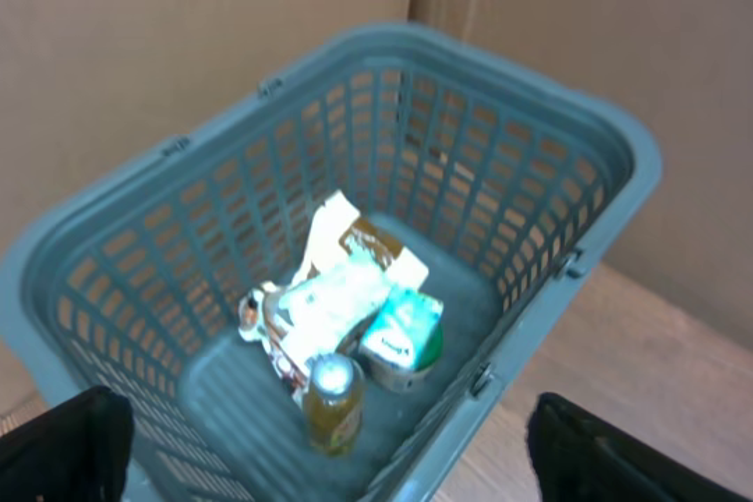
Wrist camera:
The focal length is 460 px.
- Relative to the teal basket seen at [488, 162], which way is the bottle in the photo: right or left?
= left
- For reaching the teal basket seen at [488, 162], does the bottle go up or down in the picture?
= up
